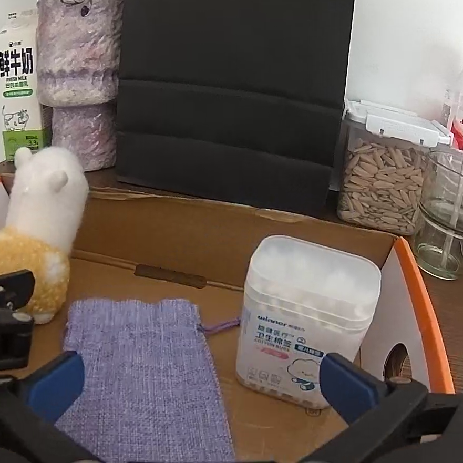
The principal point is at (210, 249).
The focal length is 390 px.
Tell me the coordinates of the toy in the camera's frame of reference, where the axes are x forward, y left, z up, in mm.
231, 106, 20
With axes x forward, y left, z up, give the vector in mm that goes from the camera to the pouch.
222, 34, -61
